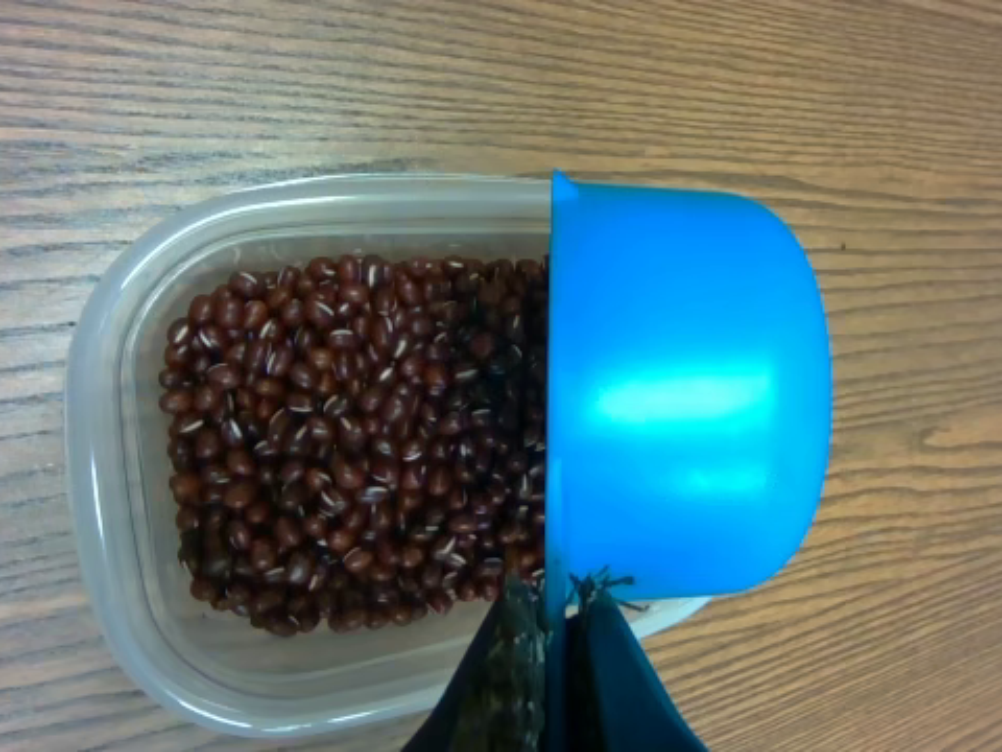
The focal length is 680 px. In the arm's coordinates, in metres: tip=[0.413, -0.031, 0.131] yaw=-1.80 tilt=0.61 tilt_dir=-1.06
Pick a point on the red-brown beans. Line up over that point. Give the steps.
Red-brown beans: at (339, 450)
Where the gripper would land: (422, 502)
Offset right in the picture ~ -0.019 m
Offset up in the picture ~ 0.014 m
Picture right, in the arm's axes = (cos(yaw), sin(yaw)) = (cos(-1.80), sin(-1.80)) = (-0.227, -0.974)
Picture up, in the arm's axes = (-sin(yaw), cos(yaw)) = (0.974, -0.227)
Move = offset right * picture right + offset up * picture up = -0.019 * (-0.227, -0.974) + 0.014 * (0.974, -0.227) = (0.018, 0.015) m
Goal = tip + move = (0.413, -0.031) + (0.018, 0.015) = (0.431, -0.016) m
Length of the move = sqrt(0.018**2 + 0.015**2) = 0.023 m
Lined up already (within 0.02 m)? 0.023 >= 0.02, so no
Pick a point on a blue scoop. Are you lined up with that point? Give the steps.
Blue scoop: at (685, 387)
Where the gripper would land: (422, 502)
Offset right in the picture ~ 0.020 m
Offset up in the picture ~ 0.032 m
Picture right, in the arm's axes = (cos(yaw), sin(yaw)) = (cos(-1.80), sin(-1.80)) = (-0.227, -0.974)
Picture up, in the arm's axes = (-sin(yaw), cos(yaw)) = (0.974, -0.227)
Move = offset right * picture right + offset up * picture up = 0.020 * (-0.227, -0.974) + 0.032 * (0.974, -0.227) = (0.027, -0.027) m
Goal = tip + move = (0.413, -0.031) + (0.027, -0.027) = (0.440, -0.058) m
Length of the move = sqrt(0.027**2 + (-0.027)**2) = 0.038 m
Lined up (within 0.02 m)? 0.038 >= 0.02, so no
